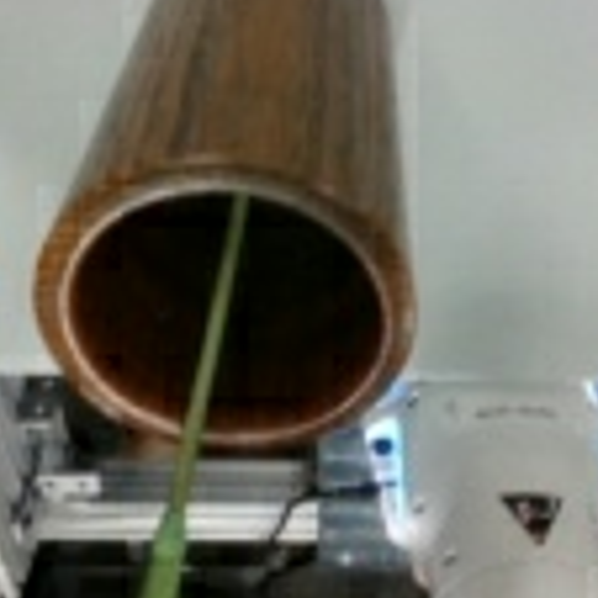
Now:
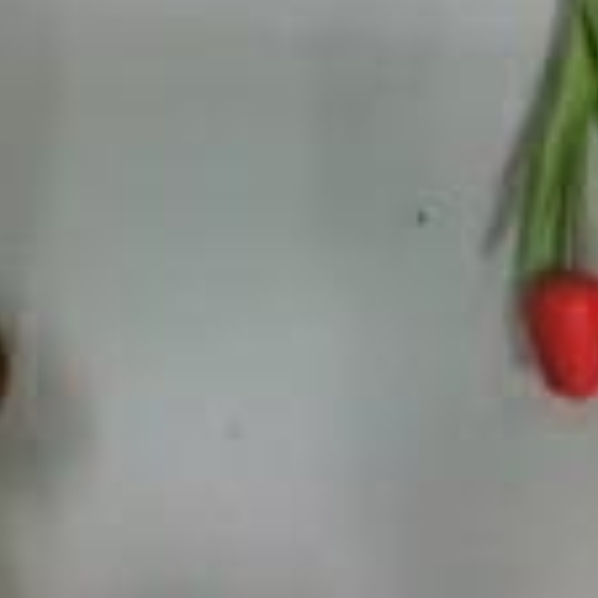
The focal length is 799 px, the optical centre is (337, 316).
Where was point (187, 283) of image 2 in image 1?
out of view
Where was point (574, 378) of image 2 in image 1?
out of view
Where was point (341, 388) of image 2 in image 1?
out of view
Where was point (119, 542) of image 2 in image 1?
[467, 255]
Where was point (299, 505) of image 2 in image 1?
out of view
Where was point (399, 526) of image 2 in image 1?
out of view
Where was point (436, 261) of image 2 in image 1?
out of view
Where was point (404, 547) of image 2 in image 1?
out of view
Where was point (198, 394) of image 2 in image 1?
[593, 83]
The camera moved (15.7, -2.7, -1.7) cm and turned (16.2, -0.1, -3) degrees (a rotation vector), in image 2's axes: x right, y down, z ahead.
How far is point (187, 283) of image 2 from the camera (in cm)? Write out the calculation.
Same point in image 1: out of view, so can't triangulate
Depth by eye ≈ 31.4 cm
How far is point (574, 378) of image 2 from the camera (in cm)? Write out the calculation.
Same point in image 1: out of view, so can't triangulate
Depth by eye ≈ 28.4 cm
